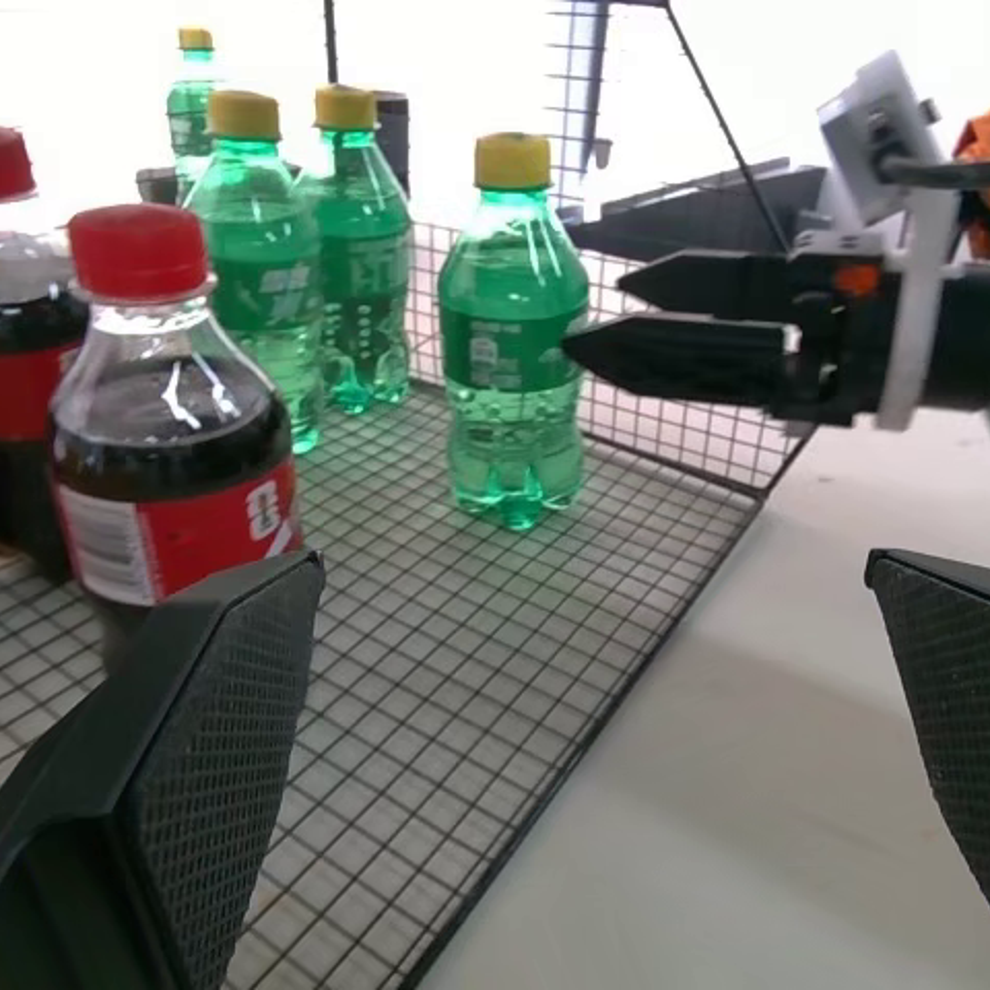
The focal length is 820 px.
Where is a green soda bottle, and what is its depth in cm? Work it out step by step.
Location: (262, 238)
Edge pixels: (219, 91), (311, 448)
Size in the image = √((311 − 219)² + (448 − 91)²) = 369 px
Real size ≈ 16.4 cm
Depth = focal length × real size / size in the image = 820 × 16.4 / 369 = 36.4 cm
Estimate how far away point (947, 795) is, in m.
0.09
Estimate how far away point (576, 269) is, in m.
0.32
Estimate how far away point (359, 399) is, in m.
0.45
